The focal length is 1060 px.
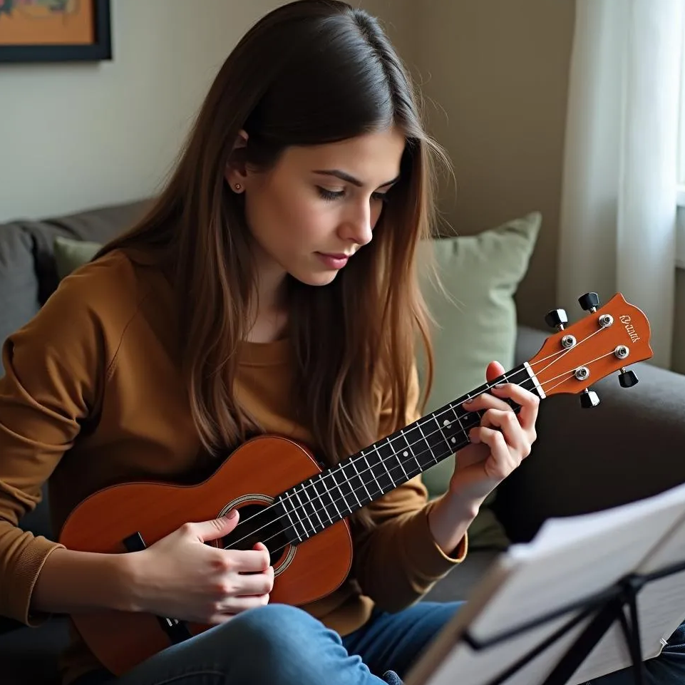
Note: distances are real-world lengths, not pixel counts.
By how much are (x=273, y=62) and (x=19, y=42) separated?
33.5 inches

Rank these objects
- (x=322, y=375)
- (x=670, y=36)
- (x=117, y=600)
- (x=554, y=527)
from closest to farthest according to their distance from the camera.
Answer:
(x=554, y=527), (x=117, y=600), (x=322, y=375), (x=670, y=36)

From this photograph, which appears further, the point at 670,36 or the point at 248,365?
the point at 670,36

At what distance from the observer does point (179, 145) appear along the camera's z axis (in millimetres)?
2133

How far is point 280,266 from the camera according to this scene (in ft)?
4.54

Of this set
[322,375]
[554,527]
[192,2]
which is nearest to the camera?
[554,527]

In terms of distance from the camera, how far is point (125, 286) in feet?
4.23

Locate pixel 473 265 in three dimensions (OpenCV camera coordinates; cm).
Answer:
(23, -13, 182)

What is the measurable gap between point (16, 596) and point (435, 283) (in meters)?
0.89

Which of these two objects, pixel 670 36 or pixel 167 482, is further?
pixel 670 36

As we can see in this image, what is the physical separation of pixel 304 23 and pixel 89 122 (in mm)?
915

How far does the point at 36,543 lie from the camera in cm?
121

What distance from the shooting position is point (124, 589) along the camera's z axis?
1168mm

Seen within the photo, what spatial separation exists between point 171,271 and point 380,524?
0.45m

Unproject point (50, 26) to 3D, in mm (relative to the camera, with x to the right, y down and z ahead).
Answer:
(-527, -571, 1906)

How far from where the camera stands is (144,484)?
1262mm

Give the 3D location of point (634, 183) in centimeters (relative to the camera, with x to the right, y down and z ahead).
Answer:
(49, -27, 177)

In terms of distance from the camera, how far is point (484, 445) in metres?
1.26

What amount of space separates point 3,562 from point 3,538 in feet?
0.09

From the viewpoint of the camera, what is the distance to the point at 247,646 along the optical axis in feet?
3.43

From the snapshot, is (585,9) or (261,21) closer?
(261,21)

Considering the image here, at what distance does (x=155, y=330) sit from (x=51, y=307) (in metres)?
0.13

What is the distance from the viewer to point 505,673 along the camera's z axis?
85 centimetres
